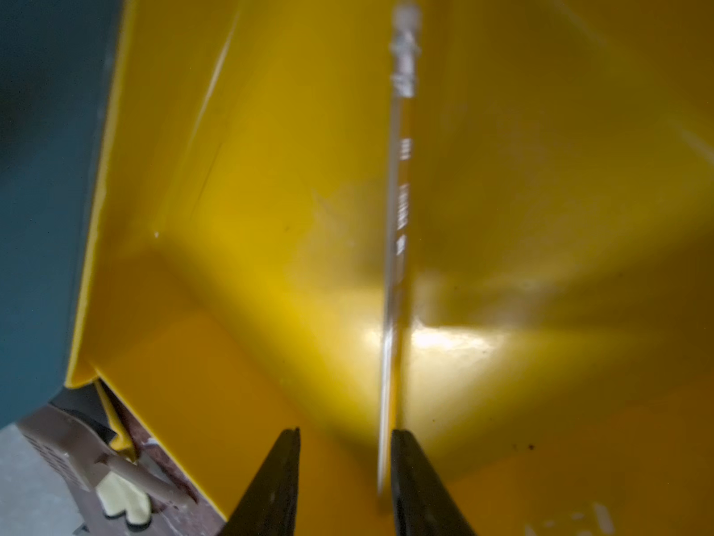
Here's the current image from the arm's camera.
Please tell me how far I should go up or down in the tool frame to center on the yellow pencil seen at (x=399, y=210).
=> up by 2.3 in
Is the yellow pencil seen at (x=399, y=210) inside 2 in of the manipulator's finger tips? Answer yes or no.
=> no
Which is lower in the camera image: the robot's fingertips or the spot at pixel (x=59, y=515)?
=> the spot at pixel (x=59, y=515)
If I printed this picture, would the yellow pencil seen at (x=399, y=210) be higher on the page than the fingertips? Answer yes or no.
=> yes
